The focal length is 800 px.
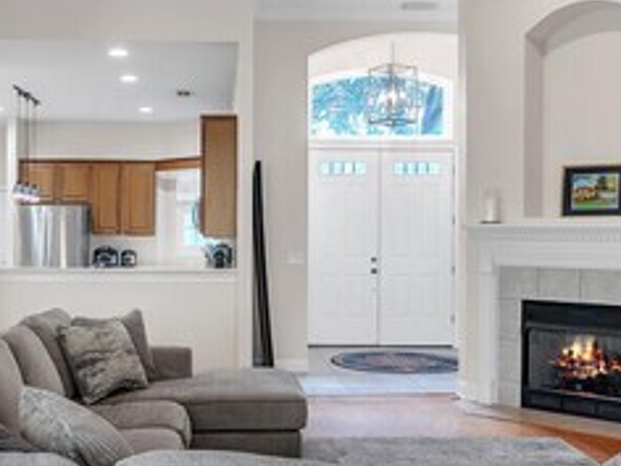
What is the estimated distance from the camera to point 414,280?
29.2ft

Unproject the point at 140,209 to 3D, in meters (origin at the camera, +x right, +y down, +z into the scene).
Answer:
(-2.08, -0.29, 9.54)

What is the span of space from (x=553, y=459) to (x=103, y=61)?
438 cm

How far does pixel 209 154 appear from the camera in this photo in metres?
6.17

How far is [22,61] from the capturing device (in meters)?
6.32

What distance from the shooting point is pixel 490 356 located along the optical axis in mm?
5988

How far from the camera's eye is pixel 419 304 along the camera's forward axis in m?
8.88

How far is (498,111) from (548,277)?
3.98ft

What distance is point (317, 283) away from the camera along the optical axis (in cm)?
880

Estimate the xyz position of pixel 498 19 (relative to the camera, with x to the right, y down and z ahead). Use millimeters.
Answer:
(1304, -1514, 5910)

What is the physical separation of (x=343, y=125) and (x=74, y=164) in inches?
127

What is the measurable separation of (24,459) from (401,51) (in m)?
8.14

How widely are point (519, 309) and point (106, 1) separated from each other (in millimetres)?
3690

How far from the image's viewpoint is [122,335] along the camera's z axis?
415cm

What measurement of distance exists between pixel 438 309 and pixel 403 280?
48cm

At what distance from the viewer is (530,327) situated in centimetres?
586

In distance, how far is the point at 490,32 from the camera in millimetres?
5932

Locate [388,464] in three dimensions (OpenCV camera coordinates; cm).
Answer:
(41, 130, 457)
